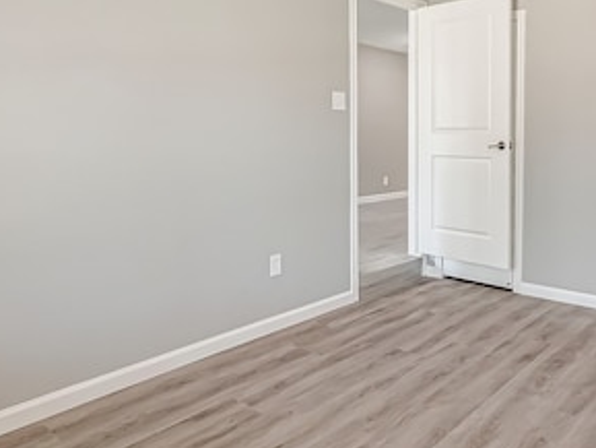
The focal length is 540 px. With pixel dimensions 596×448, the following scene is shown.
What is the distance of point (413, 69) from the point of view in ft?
13.7

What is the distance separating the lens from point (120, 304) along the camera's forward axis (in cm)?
267

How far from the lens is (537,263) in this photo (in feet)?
12.4

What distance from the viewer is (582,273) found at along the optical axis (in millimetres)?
3551

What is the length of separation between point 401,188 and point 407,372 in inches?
258

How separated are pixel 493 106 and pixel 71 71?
2730mm

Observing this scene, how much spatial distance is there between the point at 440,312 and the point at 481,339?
494mm

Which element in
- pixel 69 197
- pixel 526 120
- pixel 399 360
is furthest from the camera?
pixel 526 120

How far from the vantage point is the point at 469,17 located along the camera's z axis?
375 centimetres

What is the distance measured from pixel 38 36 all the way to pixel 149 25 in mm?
492

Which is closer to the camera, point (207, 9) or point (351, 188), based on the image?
point (207, 9)

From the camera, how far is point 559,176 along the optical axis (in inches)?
140

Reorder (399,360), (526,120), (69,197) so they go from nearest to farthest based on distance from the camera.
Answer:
(69,197)
(399,360)
(526,120)

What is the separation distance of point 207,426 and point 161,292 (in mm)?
707

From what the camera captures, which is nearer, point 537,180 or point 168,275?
point 168,275

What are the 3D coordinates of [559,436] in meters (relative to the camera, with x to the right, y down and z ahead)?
(1.03, 0.81, 2.12)

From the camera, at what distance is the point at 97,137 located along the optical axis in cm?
247

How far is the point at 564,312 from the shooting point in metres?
3.48

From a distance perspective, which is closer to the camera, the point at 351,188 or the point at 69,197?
the point at 69,197

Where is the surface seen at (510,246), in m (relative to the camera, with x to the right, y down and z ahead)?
(1.55, 0.15, 3.81)

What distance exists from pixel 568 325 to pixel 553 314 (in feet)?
0.65

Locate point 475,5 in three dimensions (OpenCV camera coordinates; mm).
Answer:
(1321, -1622, 3688)

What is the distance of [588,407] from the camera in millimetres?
2316
